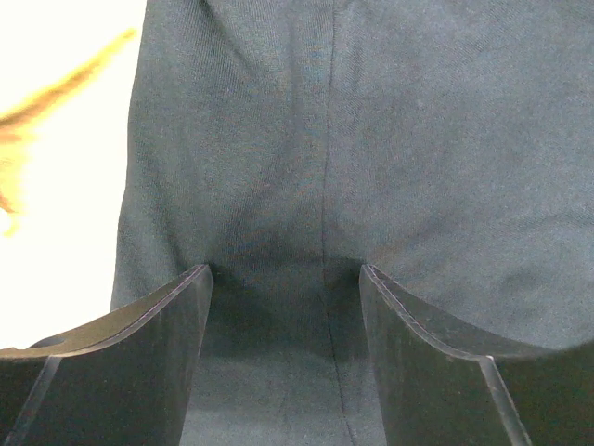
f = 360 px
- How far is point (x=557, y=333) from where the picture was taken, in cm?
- about 17.2 cm
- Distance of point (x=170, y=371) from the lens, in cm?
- about 10.3 cm
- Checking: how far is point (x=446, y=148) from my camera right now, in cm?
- about 14.6 cm
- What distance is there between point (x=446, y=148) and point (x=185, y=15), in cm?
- about 11.1 cm
